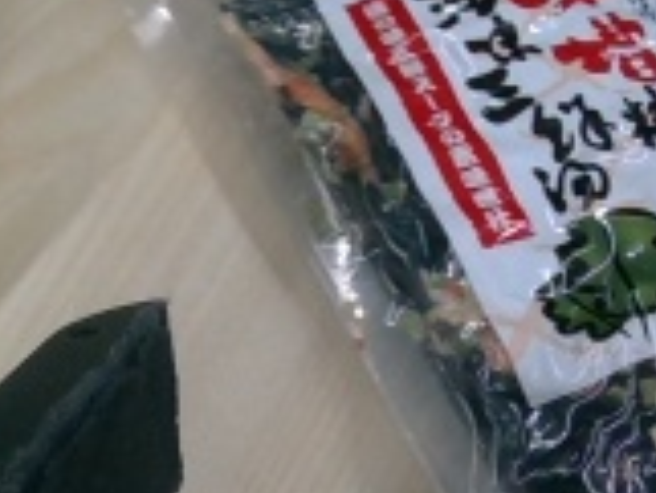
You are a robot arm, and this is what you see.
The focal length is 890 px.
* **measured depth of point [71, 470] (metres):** 0.070
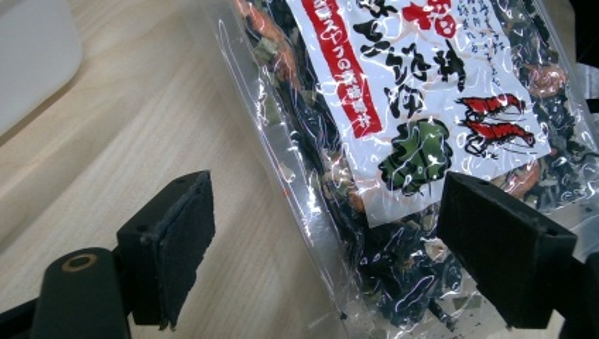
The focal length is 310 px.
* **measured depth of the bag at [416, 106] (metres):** 0.122
